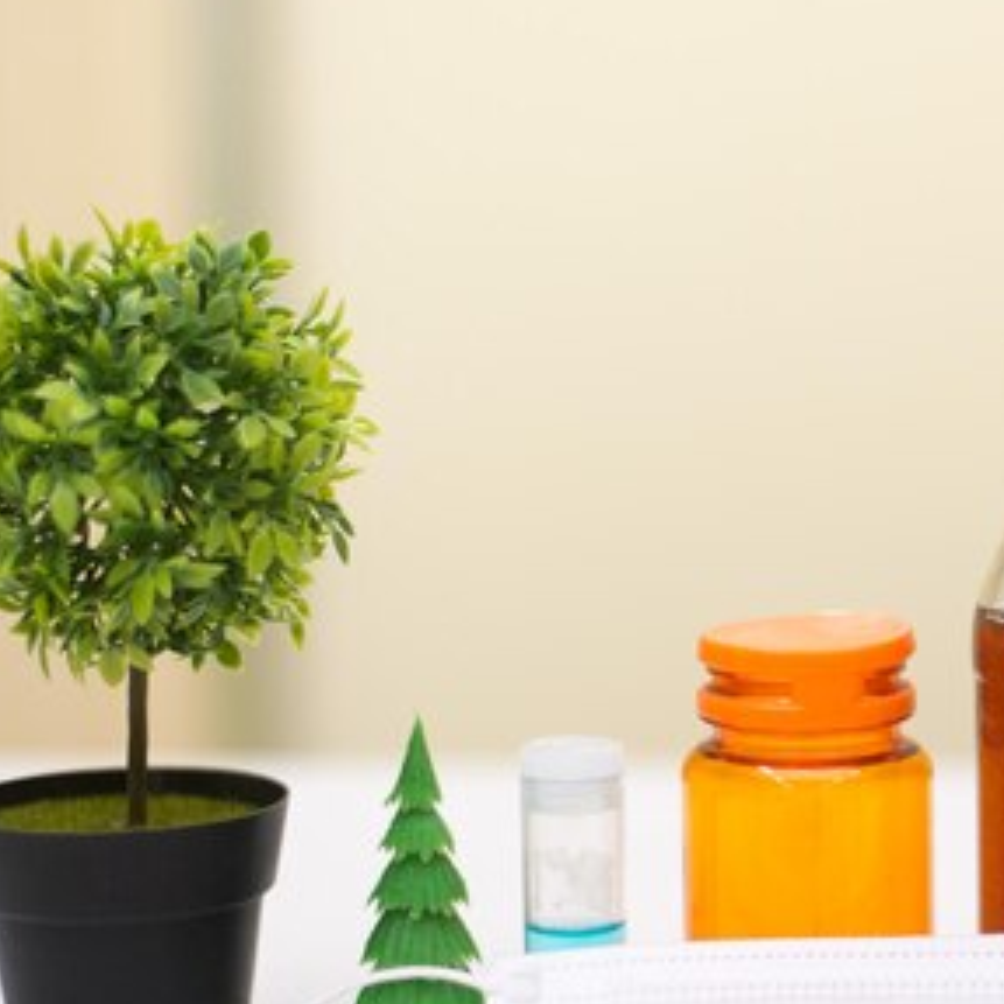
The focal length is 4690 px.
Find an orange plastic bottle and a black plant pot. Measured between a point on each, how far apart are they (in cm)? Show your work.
Orange plastic bottle: pixel (806, 785), depth: about 87.6 cm
Black plant pot: pixel (124, 939), depth: about 86.6 cm
Offset across the image: about 12.9 cm
Depth offset = 87.6 - 86.6 = 1.0 cm
Distance = sqrt(offset across the image^2 + depth offset^2) = sqrt(12.9^2 + 1.0^2) = 12.9 cm
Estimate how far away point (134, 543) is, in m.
0.864
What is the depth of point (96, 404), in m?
0.851
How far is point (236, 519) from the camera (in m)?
0.870
